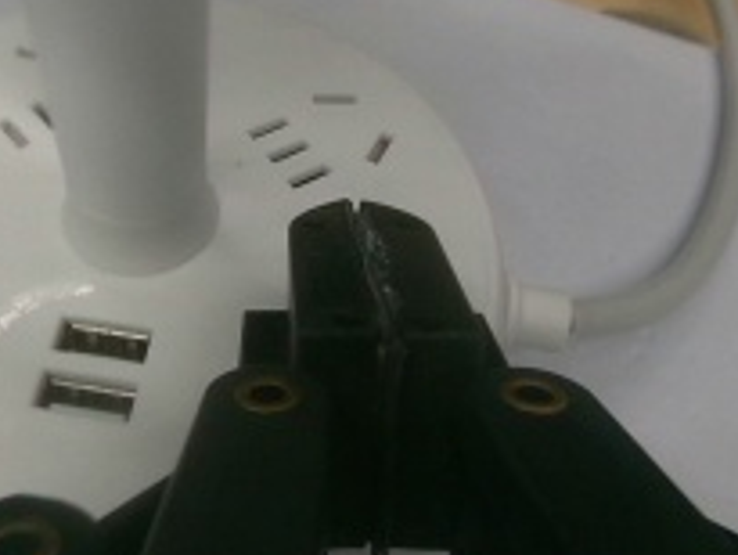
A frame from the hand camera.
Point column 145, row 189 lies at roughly 104 millimeters from the camera.
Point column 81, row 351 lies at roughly 106 millimeters from the camera.
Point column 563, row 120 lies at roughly 194 millimeters from the camera.
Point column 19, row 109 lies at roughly 129 millimeters from the camera.
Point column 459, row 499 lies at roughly 78 millimeters from the camera.
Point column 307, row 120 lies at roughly 138 millimeters from the camera.
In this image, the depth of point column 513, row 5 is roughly 218 millimeters.
